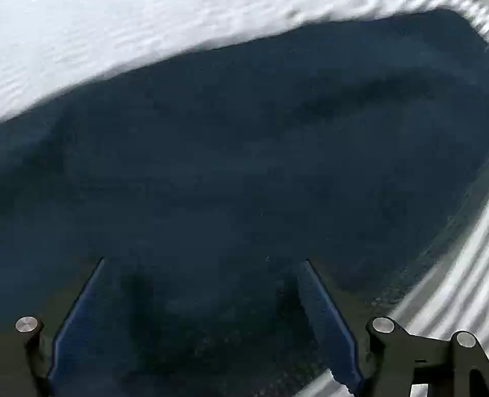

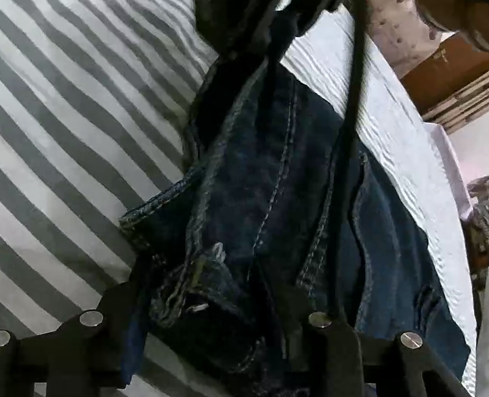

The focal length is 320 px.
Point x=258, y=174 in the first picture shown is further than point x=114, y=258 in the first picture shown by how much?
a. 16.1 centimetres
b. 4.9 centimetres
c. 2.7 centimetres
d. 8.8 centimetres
c. 2.7 centimetres
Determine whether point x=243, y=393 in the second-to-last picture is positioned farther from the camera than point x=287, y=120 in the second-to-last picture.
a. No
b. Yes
a. No
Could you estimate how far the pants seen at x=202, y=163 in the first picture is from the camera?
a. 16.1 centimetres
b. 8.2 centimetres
a. 16.1 centimetres
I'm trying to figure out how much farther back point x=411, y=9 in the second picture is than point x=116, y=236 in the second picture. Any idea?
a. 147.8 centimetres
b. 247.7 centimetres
b. 247.7 centimetres
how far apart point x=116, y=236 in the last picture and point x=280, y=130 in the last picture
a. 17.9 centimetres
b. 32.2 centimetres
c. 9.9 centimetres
c. 9.9 centimetres
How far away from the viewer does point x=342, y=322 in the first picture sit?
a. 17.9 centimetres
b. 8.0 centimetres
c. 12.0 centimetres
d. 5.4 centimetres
b. 8.0 centimetres
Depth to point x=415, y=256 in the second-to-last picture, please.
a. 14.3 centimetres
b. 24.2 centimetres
a. 14.3 centimetres
